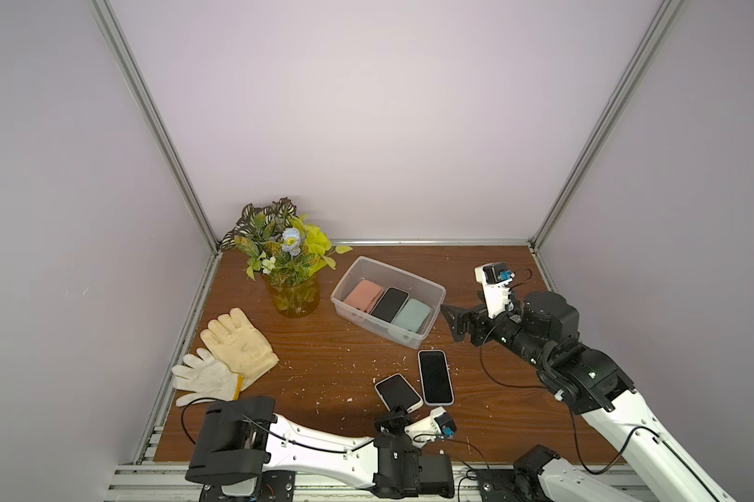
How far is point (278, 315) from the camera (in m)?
1.04
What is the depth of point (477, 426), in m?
0.83
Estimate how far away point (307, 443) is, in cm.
45.4
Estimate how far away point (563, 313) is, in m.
0.47
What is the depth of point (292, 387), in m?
0.91
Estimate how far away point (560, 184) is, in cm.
106.8
